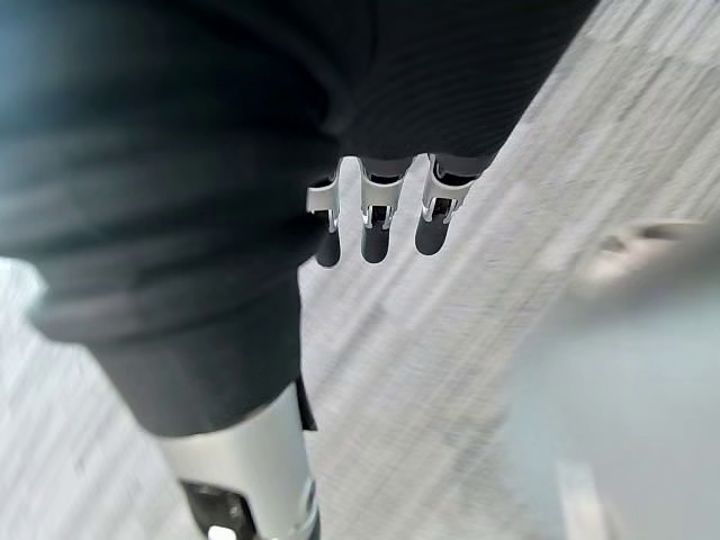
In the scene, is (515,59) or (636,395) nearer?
(515,59)

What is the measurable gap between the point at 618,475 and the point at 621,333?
6.2cm

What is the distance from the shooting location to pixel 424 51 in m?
0.062

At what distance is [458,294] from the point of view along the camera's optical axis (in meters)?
0.586

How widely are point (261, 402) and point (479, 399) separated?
0.549 metres

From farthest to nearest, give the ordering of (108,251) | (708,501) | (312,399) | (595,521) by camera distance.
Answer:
(312,399) → (595,521) → (708,501) → (108,251)

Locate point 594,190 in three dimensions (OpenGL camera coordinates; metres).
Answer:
(0.371, 0.141, -0.518)

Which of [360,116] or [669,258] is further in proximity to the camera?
[669,258]

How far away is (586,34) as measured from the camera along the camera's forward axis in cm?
56.6

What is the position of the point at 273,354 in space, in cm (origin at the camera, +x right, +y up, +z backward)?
(-1.5, -1.4, -6.6)

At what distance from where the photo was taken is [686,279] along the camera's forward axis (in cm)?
13.8

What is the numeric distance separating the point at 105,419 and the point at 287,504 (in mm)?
1219

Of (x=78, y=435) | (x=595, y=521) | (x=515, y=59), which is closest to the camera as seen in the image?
(x=515, y=59)

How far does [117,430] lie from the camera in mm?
958

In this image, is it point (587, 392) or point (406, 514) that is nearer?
point (587, 392)

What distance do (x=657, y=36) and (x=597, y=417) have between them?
2.221ft

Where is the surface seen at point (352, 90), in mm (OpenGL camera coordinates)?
(0, 36, -64)

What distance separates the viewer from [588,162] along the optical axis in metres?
0.529

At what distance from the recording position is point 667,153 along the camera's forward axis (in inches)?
19.03

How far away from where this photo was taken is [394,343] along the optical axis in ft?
2.051

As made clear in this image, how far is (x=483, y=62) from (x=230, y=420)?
83 mm

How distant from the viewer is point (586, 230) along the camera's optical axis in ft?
1.685

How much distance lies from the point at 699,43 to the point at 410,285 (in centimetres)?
56.6
